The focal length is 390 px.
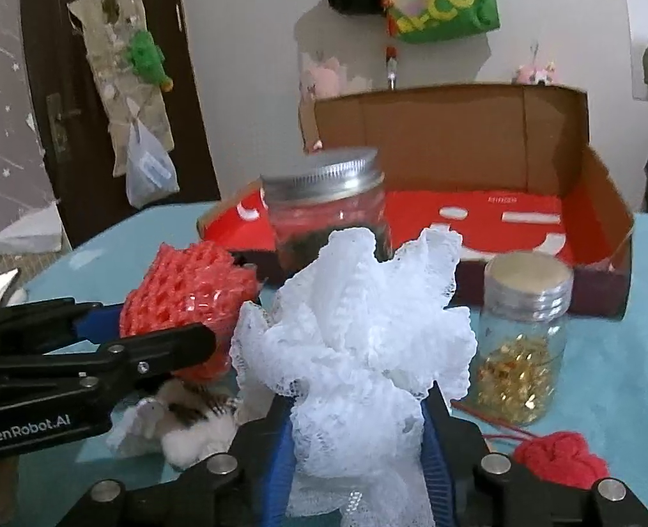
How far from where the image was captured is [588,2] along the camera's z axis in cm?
82.1

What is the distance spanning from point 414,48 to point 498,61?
28.8 cm

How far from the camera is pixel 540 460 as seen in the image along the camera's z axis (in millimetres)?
122

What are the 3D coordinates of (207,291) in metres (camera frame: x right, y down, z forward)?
(-0.054, 0.012, 0.177)

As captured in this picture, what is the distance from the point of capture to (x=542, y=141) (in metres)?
0.403

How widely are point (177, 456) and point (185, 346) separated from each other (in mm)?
66

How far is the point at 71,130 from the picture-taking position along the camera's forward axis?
45.11 inches

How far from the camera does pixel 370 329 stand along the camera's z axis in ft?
0.356

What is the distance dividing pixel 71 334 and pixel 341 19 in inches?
55.84

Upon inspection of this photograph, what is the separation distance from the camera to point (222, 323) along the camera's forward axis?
6.97 inches

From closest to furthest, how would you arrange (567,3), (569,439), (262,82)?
(569,439) < (567,3) < (262,82)

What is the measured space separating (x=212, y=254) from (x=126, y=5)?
5.403ft

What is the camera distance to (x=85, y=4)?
1.041 m

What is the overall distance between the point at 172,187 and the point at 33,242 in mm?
569

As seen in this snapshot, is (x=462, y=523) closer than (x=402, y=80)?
Yes

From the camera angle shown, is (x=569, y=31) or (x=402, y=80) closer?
(x=569, y=31)

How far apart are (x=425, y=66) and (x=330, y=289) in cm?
131.4

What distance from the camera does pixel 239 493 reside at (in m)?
0.069

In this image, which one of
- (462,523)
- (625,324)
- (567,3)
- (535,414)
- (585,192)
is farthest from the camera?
(567,3)

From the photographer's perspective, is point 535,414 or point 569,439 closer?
point 569,439

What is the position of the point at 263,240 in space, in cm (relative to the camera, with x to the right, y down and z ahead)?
(-6.2, -2.4, 40.4)

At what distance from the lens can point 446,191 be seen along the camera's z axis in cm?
49.1

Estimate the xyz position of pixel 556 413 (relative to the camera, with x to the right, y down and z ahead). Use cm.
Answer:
(11.9, 7.6, 16.7)
